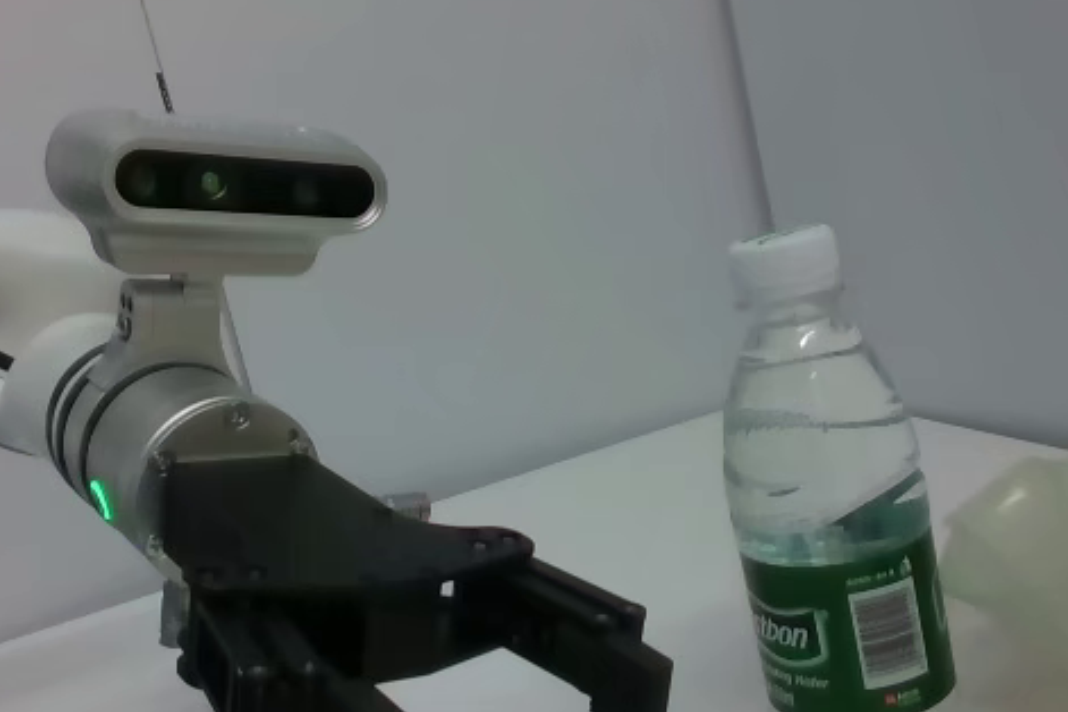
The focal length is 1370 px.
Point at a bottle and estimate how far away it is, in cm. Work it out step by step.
Position in the image: (821, 454)
Opposite edges: (737, 536), (926, 500)
Span in the image = sqrt((926 - 737)^2 + (536 - 500)^2) = 192 px
True span ≈ 5.7 cm
Distance from the camera = focal length * true span / span in the image = 1370 * 5.7 / 192 = 40.7 cm
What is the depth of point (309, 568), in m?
0.32
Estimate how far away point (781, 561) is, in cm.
41.6
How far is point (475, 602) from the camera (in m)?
0.33
